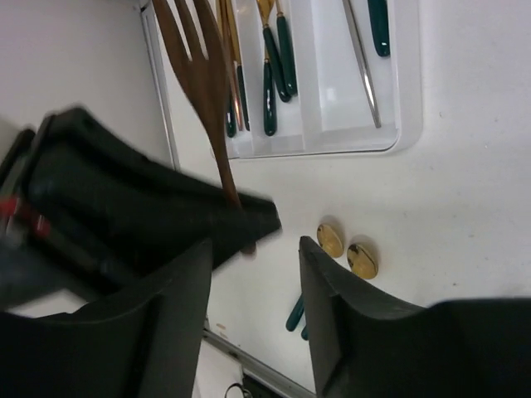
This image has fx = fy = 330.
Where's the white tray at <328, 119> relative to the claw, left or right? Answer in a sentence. To grasp the white tray at <328, 119>, the jaws have to slide right.
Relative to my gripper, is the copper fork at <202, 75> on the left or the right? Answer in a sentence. Horizontally, the copper fork at <202, 75> is offset from the gripper to the left.
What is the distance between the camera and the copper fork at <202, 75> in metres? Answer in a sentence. Relative to the camera, the copper fork at <202, 75> sits at a depth of 0.148 m.
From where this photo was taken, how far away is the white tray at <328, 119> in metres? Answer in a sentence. The image puts the white tray at <328, 119> at a depth of 0.340 m.
